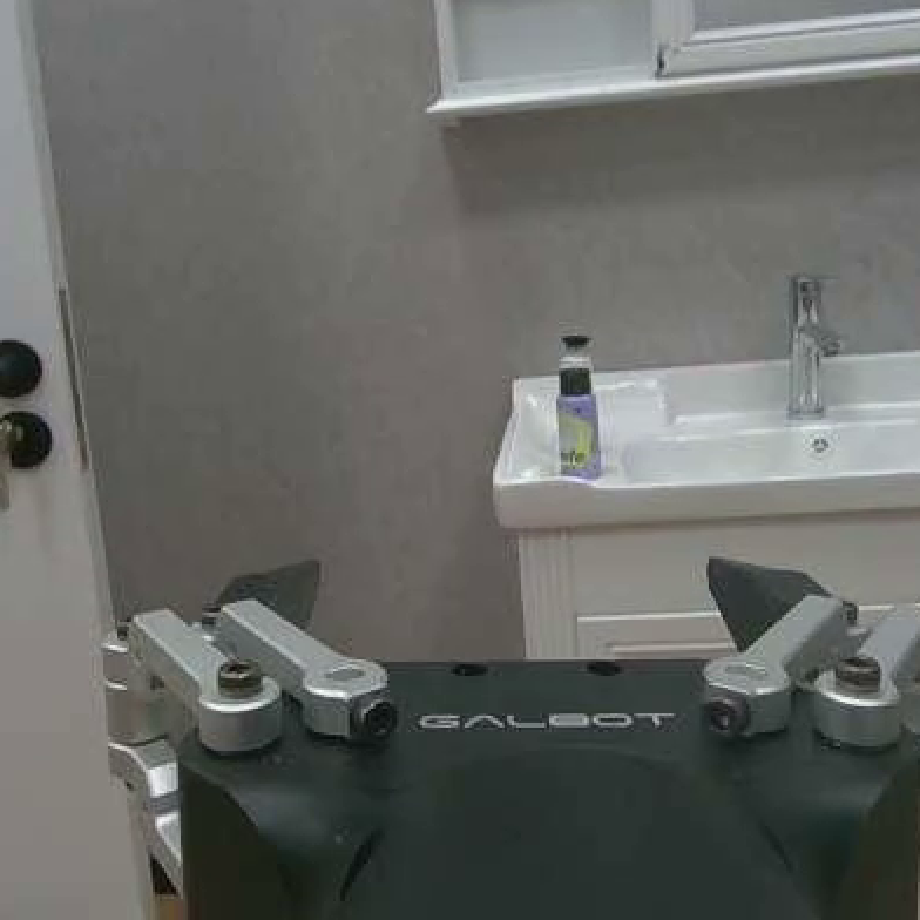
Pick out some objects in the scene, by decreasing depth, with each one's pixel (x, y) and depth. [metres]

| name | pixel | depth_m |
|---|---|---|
| silver faucet | [813, 339] | 1.208 |
| purple bottle | [580, 456] | 1.005 |

